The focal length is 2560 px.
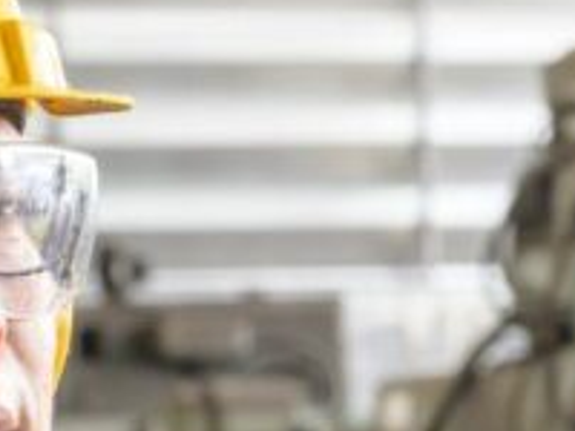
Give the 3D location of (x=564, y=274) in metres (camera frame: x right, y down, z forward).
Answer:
(0.60, 0.13, 5.82)

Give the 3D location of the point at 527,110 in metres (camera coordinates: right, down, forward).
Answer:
(1.05, -0.47, 11.72)

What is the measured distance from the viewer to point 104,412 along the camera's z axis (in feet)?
25.3

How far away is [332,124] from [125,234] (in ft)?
3.56

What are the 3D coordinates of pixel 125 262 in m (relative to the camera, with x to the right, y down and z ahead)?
(-0.48, 0.14, 7.57)

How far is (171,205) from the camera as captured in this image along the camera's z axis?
11.2 meters

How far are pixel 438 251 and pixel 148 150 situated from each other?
1437 millimetres

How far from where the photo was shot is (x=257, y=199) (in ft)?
37.2

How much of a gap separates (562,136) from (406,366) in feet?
17.6

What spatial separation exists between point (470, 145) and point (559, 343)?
570cm

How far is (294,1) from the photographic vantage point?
11.4m

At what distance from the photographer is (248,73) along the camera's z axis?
37.0ft

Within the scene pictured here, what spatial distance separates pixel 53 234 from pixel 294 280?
9.99 metres

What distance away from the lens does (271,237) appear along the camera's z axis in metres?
11.3

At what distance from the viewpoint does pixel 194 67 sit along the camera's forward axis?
11.2 metres

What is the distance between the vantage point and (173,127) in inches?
438

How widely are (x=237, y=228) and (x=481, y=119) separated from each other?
4.05 feet

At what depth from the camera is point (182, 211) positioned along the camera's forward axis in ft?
36.6
